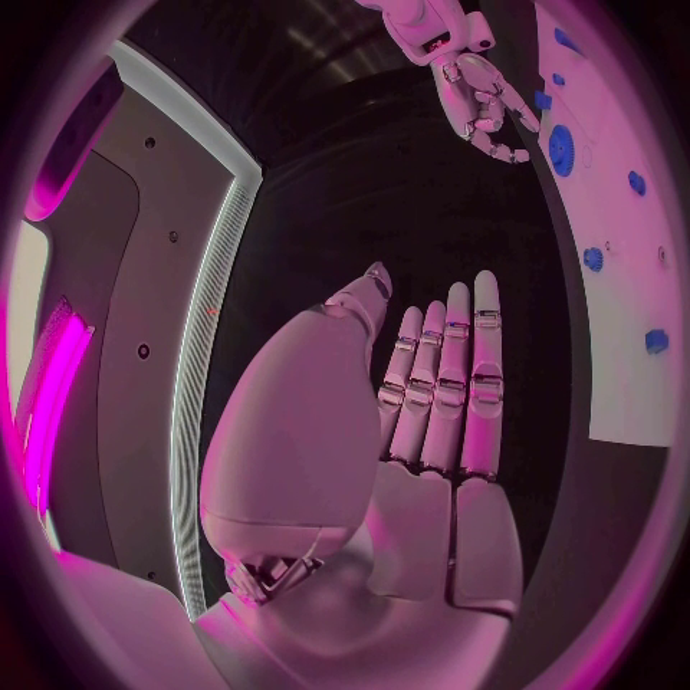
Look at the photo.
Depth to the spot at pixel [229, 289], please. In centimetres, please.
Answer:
That's 123.7 cm.
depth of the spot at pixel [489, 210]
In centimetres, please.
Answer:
That's 58.2 cm.
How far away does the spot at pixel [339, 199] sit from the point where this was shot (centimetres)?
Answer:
91.4 cm from the camera.
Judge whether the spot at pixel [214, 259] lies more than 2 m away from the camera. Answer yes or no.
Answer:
no
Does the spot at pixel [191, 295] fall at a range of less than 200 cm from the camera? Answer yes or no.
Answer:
yes
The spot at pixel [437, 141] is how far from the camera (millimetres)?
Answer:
Maybe 733 mm.
